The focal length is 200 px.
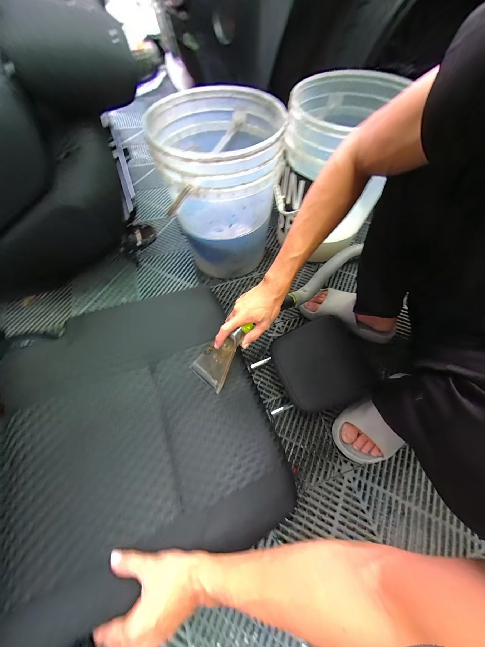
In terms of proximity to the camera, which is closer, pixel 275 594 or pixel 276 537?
pixel 275 594

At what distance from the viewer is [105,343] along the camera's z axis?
466 mm

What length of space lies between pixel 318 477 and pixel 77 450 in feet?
1.648

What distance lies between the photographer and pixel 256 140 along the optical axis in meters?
0.557

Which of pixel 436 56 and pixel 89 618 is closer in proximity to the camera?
pixel 89 618

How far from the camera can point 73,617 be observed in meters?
0.284

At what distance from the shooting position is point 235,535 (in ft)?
1.150

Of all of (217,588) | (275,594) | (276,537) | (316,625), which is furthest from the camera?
(276,537)

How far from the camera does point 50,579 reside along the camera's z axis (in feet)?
0.999

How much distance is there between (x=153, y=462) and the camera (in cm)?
39.3

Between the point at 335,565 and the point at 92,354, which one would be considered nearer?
the point at 335,565

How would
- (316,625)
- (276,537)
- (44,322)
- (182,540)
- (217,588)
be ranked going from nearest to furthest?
(316,625), (217,588), (182,540), (276,537), (44,322)

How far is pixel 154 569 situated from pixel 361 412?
47.0 cm

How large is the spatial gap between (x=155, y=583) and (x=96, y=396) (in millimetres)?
308

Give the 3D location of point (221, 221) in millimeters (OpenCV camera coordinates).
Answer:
(-51, -246, 495)

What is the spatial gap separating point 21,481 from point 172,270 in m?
0.603

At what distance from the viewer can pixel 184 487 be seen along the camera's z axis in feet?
1.249

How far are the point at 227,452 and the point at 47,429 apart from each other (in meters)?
0.347

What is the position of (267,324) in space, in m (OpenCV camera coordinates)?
(0.050, 0.003, 0.414)

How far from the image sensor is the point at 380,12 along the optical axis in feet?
1.612

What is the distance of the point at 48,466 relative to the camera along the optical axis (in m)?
0.368

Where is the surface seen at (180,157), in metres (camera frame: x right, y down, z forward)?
(-0.113, -0.299, 0.369)

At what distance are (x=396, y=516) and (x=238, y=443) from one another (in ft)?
1.232
